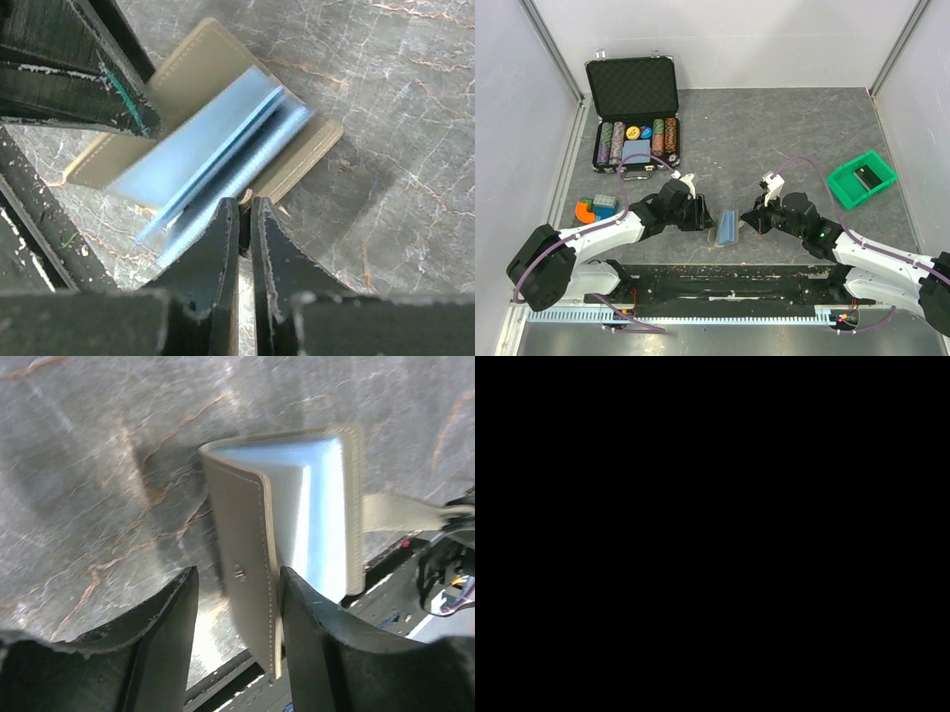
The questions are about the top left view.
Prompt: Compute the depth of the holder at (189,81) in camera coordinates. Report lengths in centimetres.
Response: 21.9 centimetres

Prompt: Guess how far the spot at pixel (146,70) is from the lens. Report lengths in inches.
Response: 9.3 inches

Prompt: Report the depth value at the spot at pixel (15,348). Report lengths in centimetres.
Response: 3.3 centimetres

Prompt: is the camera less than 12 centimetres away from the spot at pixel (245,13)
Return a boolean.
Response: false

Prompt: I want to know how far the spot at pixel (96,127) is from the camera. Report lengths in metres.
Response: 0.201 metres

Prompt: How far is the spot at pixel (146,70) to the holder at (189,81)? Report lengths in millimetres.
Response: 30 millimetres

